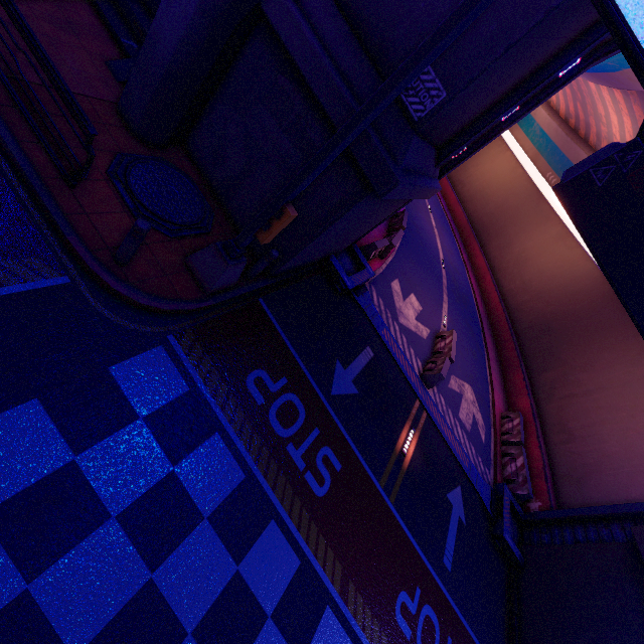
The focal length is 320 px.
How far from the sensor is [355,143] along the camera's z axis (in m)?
5.89

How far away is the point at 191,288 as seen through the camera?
6.39 m

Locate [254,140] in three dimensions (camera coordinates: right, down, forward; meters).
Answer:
(-1.51, -4.04, 7.16)

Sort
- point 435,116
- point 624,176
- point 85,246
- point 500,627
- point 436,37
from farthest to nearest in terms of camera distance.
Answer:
point 500,627, point 435,116, point 85,246, point 436,37, point 624,176

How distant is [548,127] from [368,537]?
3668cm

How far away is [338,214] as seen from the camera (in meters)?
6.77

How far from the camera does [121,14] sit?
841 centimetres

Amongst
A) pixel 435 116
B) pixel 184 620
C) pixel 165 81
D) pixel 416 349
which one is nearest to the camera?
pixel 184 620

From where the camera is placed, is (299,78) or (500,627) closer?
(299,78)

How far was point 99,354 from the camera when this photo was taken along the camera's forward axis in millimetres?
4879

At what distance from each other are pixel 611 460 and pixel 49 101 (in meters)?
21.1

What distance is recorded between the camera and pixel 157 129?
6.97 m

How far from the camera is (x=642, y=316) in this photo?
12.0ft

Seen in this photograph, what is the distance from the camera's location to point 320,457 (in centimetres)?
712

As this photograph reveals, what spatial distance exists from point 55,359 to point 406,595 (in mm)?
8290

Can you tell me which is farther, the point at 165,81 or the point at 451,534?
the point at 451,534

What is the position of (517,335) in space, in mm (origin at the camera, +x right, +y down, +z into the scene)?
(14303, 993, 23531)

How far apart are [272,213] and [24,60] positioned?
18.0 ft

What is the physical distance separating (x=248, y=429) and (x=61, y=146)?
610 centimetres

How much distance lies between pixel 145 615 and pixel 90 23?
11772 mm

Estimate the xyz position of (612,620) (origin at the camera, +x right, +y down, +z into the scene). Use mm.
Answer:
(7579, 7789, 8406)

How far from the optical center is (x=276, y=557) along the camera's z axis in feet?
17.9

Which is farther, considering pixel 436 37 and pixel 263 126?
pixel 263 126
